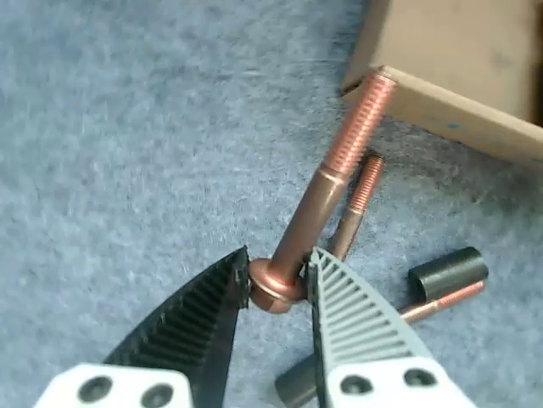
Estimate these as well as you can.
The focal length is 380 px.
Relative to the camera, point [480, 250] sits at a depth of 20 cm.
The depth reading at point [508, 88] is 19 cm.
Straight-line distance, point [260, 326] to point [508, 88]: 17 cm.
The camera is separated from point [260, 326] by 20 cm.
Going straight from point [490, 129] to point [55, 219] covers 19 cm.
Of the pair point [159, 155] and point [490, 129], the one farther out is point [159, 155].
